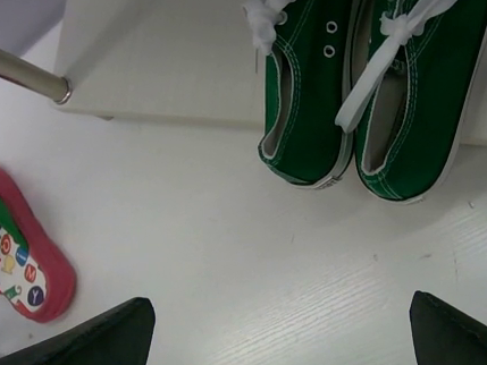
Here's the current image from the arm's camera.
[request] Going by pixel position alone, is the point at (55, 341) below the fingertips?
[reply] Yes.
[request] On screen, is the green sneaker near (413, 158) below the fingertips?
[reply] No.
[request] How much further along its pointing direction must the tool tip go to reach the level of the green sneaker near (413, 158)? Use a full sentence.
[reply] Moving straight along its axis, the tool tip reaches the level of the green sneaker near (413, 158) after 5.7 in.
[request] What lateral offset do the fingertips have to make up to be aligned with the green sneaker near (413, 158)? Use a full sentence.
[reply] Taken left-right from the claw, the green sneaker near (413, 158) is located 3.2 in right.
